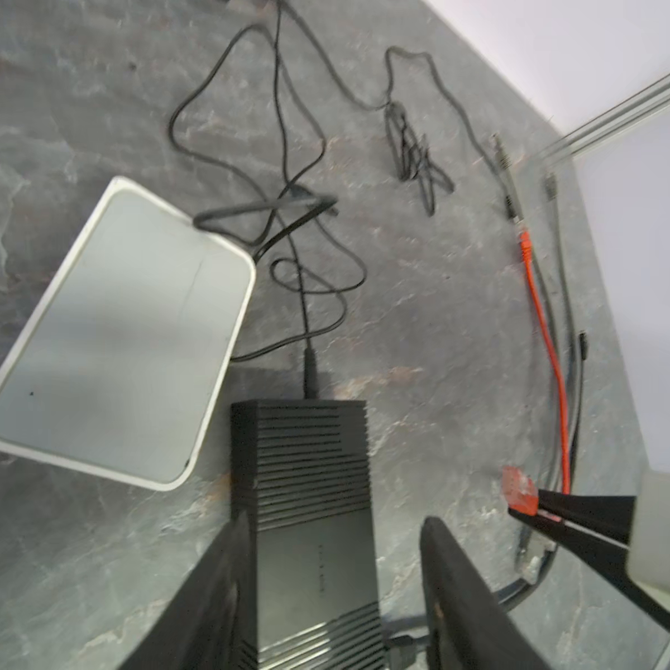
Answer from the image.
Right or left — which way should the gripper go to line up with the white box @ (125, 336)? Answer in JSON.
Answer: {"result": "left"}
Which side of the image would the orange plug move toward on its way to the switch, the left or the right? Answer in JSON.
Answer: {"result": "left"}
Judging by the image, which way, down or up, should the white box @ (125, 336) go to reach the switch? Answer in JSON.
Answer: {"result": "down"}
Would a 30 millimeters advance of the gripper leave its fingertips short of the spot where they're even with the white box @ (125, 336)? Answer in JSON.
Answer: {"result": true}
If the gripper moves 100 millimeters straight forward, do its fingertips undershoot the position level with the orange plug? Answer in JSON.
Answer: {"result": false}
